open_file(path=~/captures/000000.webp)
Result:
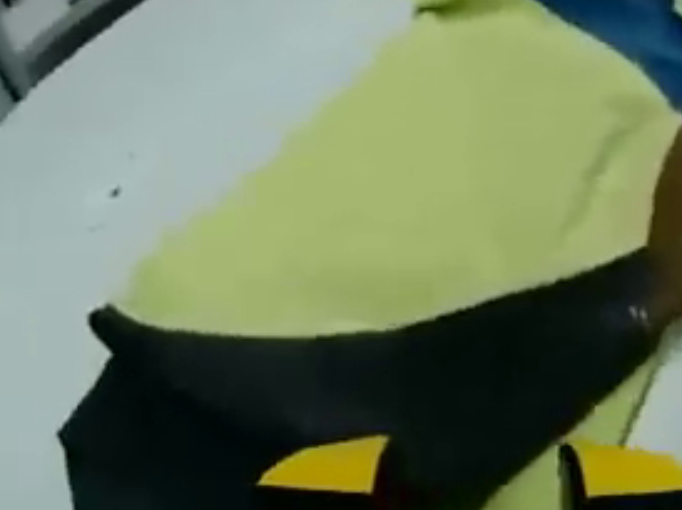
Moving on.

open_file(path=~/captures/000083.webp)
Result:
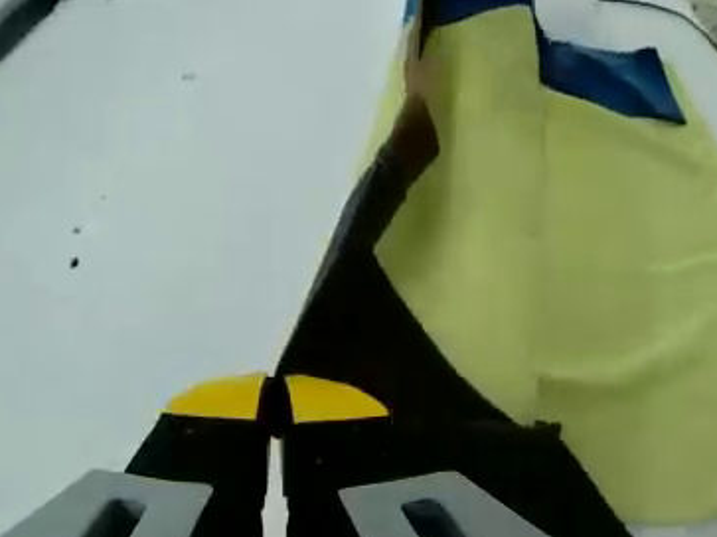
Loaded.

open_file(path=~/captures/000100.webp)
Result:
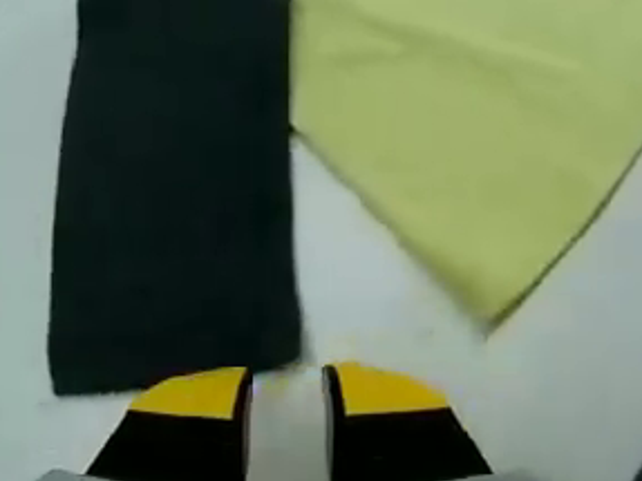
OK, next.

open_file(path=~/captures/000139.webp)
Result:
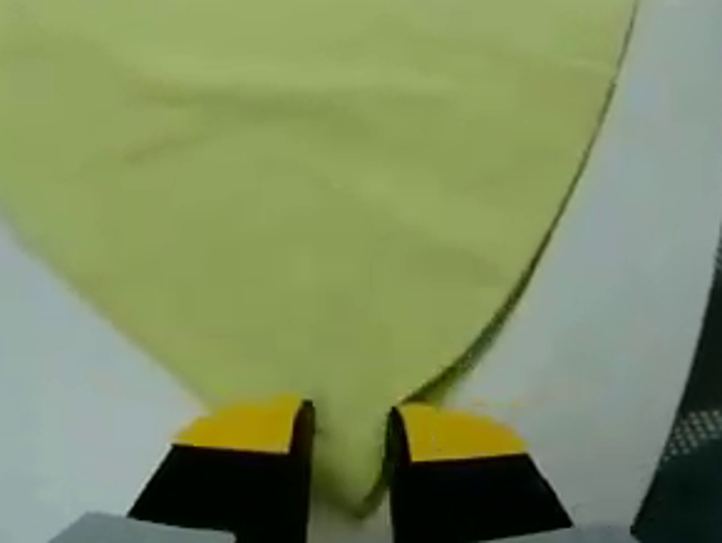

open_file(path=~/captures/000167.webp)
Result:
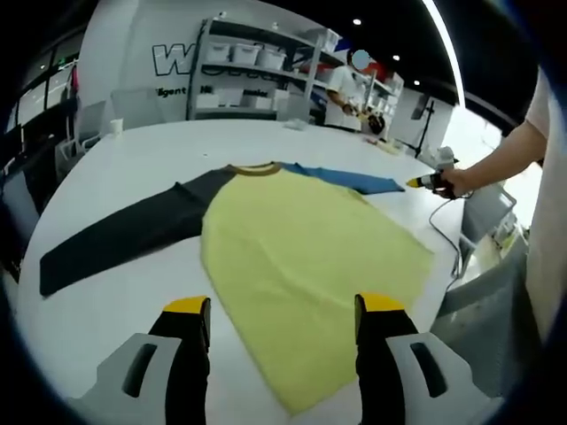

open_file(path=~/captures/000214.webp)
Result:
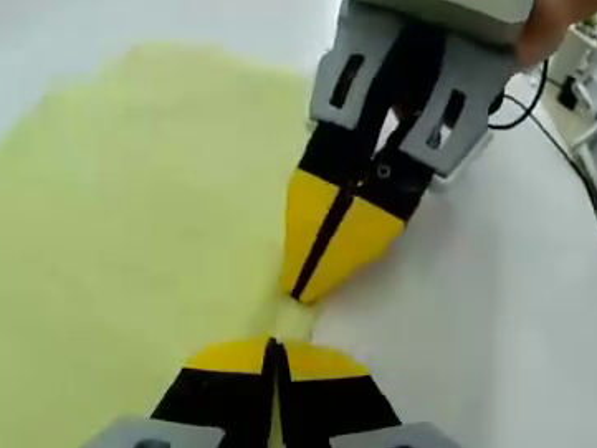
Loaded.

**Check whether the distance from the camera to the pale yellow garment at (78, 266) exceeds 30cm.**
No

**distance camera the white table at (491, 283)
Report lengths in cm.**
Approximately 16cm.

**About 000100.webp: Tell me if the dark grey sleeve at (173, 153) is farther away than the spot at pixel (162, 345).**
Yes

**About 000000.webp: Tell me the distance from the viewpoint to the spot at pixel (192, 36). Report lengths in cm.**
Somewhere near 56cm.

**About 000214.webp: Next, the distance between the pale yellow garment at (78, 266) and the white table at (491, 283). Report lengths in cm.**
It comes to 20cm.

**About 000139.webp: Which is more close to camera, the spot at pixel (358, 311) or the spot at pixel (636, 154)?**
The spot at pixel (358, 311), by the look of it.

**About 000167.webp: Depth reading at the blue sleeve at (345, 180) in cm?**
I'd estimate 49cm.

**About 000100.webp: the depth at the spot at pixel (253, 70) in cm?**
I'd say 20cm.

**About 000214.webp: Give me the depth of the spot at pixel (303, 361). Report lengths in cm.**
About 9cm.

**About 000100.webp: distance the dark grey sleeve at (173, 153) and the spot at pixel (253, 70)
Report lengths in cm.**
Approximately 5cm.

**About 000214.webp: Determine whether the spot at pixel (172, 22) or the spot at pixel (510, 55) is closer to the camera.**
The spot at pixel (510, 55), it seems.

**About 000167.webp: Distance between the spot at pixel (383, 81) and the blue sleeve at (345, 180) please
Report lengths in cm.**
~491cm

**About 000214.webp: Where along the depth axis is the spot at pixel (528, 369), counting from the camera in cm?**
Around 13cm.

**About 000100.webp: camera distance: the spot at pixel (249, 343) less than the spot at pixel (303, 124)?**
Yes

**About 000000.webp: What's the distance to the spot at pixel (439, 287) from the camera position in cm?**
It's 20cm away.

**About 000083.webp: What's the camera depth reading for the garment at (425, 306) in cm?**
The depth is 21cm.

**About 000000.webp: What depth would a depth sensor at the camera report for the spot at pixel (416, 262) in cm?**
Maybe 21cm.

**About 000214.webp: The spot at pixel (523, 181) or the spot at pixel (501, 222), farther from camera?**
The spot at pixel (523, 181) is deeper.

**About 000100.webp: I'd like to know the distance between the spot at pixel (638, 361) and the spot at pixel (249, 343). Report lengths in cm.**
Around 15cm, point to point.

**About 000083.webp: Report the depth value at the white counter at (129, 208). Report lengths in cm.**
Approximately 29cm.

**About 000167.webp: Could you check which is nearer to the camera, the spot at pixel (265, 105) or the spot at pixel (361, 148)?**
The spot at pixel (361, 148) is closer to the camera.

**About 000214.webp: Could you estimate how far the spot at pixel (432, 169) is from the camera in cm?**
About 13cm from the camera.

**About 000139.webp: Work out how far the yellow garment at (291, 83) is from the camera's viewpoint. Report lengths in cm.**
That's 18cm.

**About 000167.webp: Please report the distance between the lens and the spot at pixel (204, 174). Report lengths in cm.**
About 36cm from the camera.

